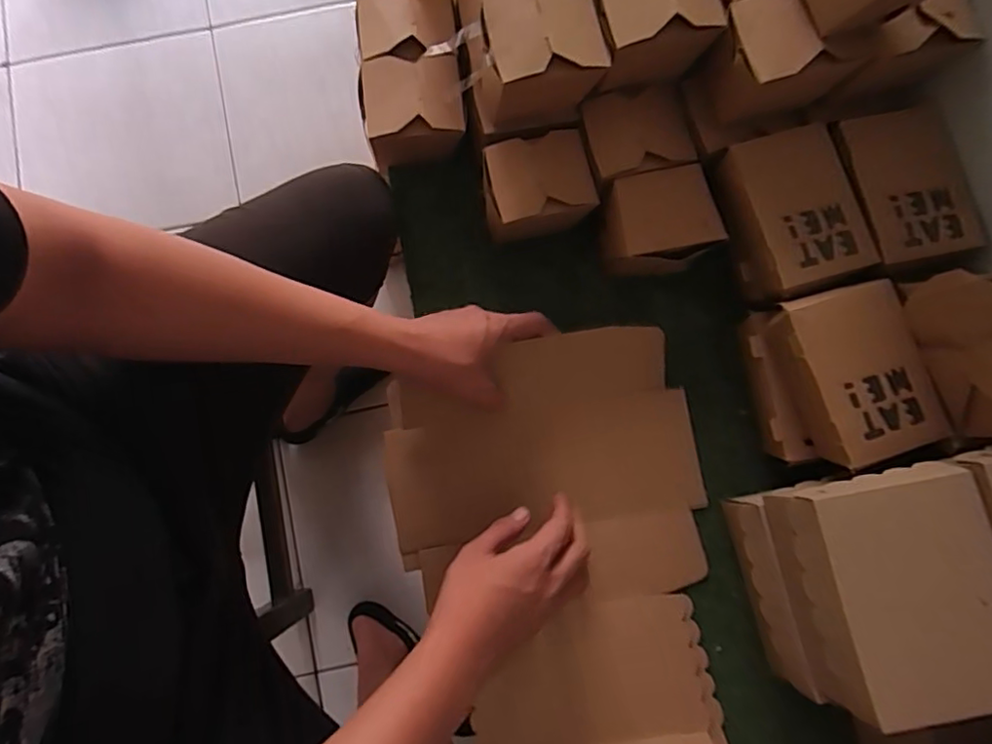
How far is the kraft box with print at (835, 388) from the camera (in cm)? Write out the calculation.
Endpoints: (809, 296), (868, 468)
Real size ≈ 16.5 cm
Size in pixels = √((868 − 809)² + (468 − 296)²) = 182 px
Focal length ≈ 600 px
Distance = focal length × real size / size in pixels = 600 × 16.5 / 182 = 54.4 cm
